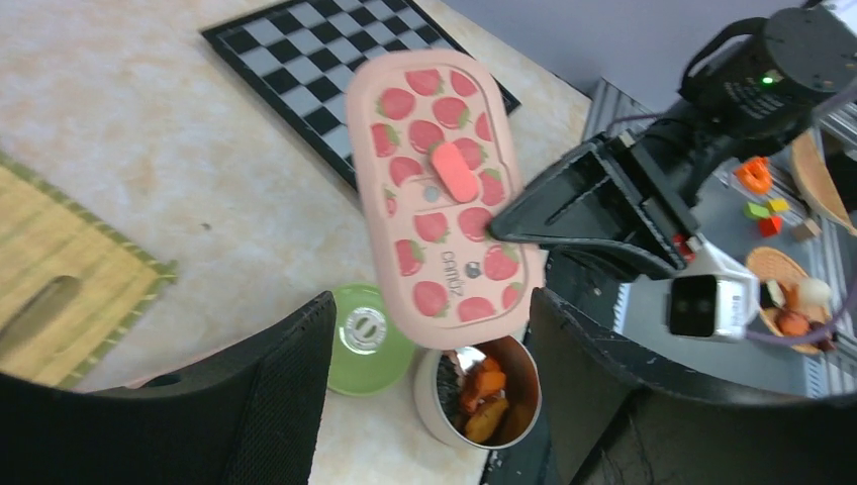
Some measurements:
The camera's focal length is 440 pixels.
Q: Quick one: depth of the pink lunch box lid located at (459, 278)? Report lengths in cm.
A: 26.3 cm
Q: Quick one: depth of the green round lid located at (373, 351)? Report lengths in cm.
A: 44.5 cm
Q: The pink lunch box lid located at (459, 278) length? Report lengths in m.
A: 0.186 m
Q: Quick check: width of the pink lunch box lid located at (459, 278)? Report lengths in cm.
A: 9.9 cm
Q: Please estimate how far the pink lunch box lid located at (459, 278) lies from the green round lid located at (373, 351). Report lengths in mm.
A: 217 mm
